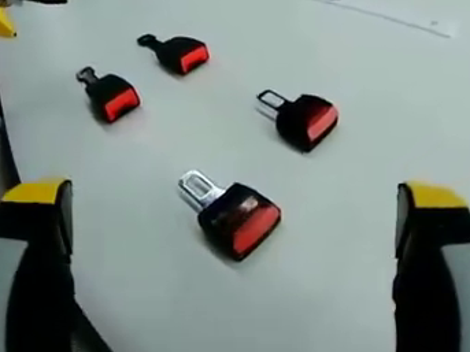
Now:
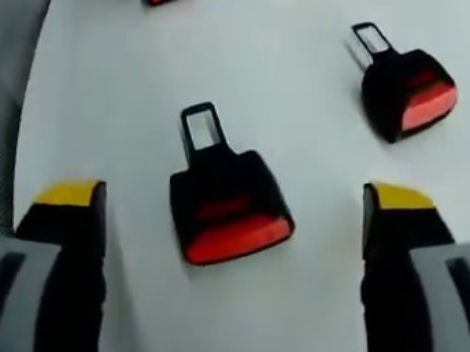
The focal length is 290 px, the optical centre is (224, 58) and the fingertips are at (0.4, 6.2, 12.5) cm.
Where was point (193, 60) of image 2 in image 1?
[162, 151]
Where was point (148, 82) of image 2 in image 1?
[138, 175]
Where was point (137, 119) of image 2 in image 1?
[144, 200]
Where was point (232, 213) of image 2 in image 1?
[245, 211]
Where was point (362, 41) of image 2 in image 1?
[266, 103]
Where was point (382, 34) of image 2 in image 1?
[278, 94]
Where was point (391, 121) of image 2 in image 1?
[303, 139]
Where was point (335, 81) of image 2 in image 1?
[258, 132]
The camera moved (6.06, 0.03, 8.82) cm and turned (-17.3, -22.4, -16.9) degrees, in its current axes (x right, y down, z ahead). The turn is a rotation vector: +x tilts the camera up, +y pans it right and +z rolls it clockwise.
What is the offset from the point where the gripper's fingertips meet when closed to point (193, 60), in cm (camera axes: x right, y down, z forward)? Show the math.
In image 1: (162, 151)
Lens distortion: too large to triangulate
Depth ~ 20.8 cm
Right of the camera = (x - centre x) * depth / focal length = (193 - 224) * 20.8 / 290 = -2.2 cm
Down from the camera = (y - centre y) * depth / focal length = (60 - 58) * 20.8 / 290 = 0.1 cm
From the fingertips = (right, down, depth) - fingertips = (-2.2, 0.1, 20.8) - (0.4, 6.2, 12.5) = (-2.6, -6.1, 8.3) cm
Between the fingers? no
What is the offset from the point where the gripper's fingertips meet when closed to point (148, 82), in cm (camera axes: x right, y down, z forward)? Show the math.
In image 1: (138, 175)
Lens distortion: too large to triangulate
Depth ~ 20.0 cm
Right of the camera ~ -5.4 cm
Down from the camera ~ 1.7 cm
From the fingertips = (right, down, depth) - fingertips = (-5.4, 1.7, 20.0) - (0.4, 6.2, 12.5) = (-5.8, -4.5, 7.5) cm
Between the fingers? no
